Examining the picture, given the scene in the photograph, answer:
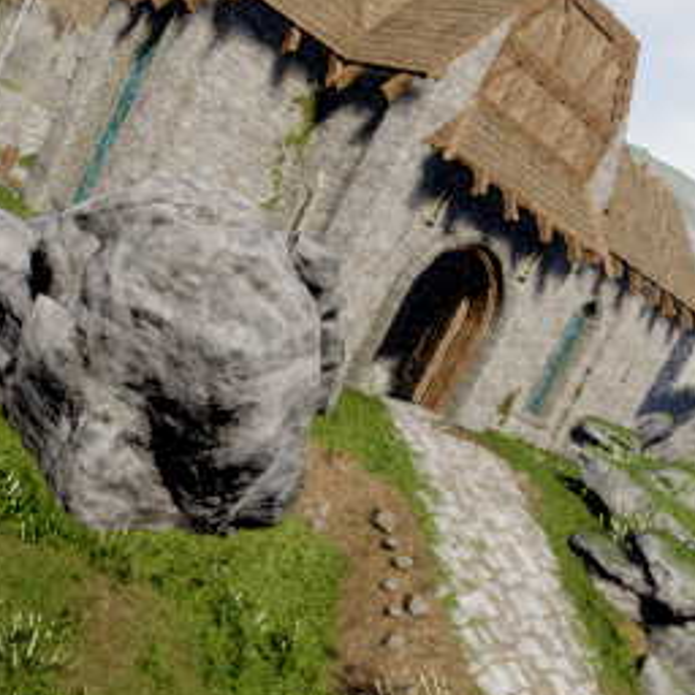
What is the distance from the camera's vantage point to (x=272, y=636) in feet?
40.9

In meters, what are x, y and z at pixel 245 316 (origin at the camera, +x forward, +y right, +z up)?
(11.46, -1.40, 0.43)

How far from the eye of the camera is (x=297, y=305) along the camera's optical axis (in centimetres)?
1173

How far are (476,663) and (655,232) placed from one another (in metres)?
20.4

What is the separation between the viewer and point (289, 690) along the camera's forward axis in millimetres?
11760

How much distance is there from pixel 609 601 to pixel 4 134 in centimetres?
4652

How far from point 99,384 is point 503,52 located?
10322 mm

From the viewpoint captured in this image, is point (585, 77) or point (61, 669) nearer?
point (61, 669)

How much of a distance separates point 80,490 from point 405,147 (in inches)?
342

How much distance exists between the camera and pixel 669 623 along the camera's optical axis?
16.6 m

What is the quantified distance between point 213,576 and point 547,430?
58.5ft

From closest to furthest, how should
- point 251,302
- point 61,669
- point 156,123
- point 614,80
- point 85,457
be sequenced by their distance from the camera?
point 61,669 < point 251,302 < point 85,457 < point 156,123 < point 614,80

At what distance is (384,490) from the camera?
1472 cm

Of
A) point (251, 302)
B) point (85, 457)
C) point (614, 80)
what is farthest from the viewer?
point (614, 80)

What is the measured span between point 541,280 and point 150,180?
1084cm

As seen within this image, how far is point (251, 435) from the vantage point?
12.3 meters

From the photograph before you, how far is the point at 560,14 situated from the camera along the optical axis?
708 inches

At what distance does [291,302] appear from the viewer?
11.7 metres

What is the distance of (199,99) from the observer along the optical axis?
55.1 feet

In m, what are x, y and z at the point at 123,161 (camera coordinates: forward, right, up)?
(17.51, -4.72, 3.91)

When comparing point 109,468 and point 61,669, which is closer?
point 61,669

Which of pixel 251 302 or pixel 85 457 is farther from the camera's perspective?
pixel 85 457

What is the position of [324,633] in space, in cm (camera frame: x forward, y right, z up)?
(1251, -41, -401)
